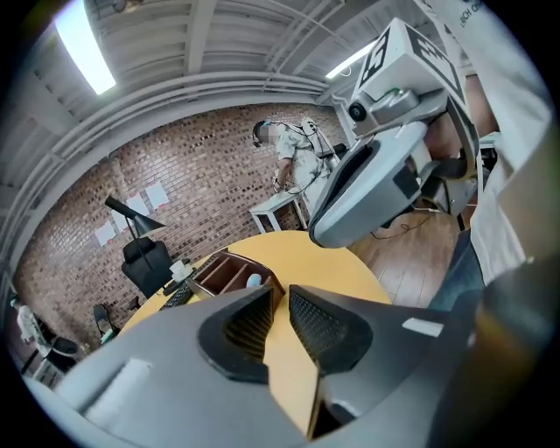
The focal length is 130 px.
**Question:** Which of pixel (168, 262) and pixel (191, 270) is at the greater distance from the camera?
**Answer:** pixel (168, 262)

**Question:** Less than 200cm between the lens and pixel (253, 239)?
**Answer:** yes

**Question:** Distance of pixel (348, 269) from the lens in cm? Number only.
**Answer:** 24.5

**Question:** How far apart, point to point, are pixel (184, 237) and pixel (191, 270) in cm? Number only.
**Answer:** 109.2

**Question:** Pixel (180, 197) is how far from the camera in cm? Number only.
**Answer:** 137.7

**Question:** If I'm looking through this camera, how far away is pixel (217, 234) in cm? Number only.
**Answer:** 162.9

